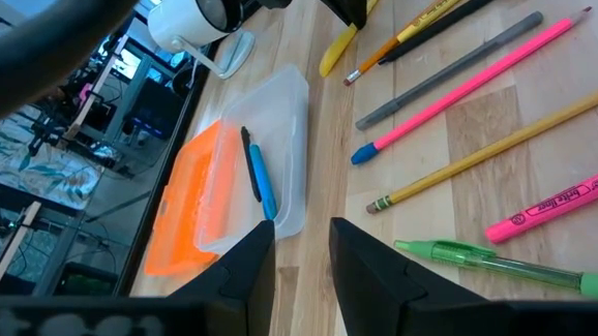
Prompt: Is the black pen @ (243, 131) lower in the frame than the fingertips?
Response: No.

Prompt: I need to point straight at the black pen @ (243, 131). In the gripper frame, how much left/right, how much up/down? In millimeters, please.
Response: You'd move 53 mm left and 42 mm down.

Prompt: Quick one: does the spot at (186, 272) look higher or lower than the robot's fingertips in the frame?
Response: The spot at (186, 272) is lower in the frame.

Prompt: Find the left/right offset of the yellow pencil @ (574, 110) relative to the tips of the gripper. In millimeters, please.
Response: Just about 161 mm right.

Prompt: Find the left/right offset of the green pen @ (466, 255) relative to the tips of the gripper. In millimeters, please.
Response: Just about 101 mm right.

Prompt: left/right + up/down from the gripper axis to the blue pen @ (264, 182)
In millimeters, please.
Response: The gripper should go 22 mm left and 74 mm down.

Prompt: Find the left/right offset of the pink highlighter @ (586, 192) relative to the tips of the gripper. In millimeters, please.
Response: Just about 146 mm right.

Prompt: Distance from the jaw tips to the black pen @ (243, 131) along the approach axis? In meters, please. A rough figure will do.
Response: The black pen @ (243, 131): 0.35 m.

